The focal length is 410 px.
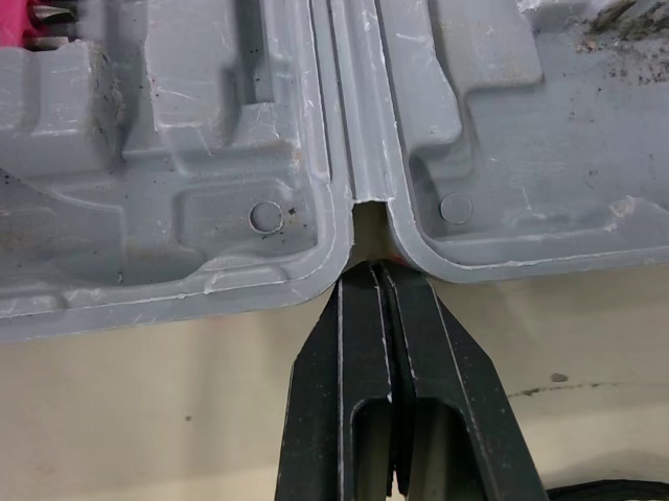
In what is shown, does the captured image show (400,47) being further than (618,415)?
No

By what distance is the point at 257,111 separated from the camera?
0.10 meters

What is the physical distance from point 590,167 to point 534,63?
0.03m

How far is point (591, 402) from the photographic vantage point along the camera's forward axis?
0.387 feet

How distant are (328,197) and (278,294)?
22mm

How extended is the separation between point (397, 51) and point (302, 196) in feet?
0.14

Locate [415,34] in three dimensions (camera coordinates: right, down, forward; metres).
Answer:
(0.019, -0.051, 0.096)

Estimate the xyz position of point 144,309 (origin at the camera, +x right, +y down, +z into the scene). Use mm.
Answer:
(-36, 11, 76)

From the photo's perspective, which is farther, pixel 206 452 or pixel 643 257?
pixel 206 452

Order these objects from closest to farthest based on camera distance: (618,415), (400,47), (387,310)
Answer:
(387,310), (400,47), (618,415)

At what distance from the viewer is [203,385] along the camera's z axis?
0.12 meters

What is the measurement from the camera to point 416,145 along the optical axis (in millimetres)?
94

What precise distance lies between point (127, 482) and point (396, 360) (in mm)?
95

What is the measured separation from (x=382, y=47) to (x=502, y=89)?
40 mm

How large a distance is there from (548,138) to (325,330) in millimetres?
86

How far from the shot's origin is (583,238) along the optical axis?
3.37 inches

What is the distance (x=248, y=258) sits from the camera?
0.08 metres

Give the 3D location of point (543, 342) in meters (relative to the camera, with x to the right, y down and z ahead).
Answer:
(0.061, 0.027, 0.120)

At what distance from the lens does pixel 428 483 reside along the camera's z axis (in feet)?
0.20

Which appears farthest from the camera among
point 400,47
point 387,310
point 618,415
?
point 618,415

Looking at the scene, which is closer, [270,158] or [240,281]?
[240,281]

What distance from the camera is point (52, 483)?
4.40 inches

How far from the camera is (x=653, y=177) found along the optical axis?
11.1cm
